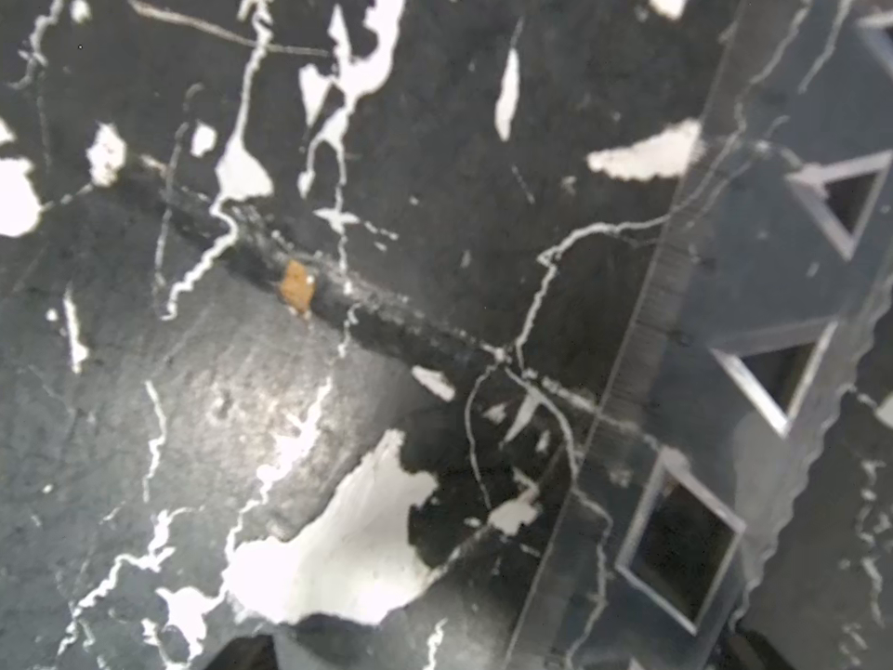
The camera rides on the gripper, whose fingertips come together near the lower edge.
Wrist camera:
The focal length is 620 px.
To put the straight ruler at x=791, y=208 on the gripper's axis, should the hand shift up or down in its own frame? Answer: up
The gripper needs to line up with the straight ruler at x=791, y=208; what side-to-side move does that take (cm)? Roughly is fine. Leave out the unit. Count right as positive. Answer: +4
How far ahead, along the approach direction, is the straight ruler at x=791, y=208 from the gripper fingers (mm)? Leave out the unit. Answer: 18
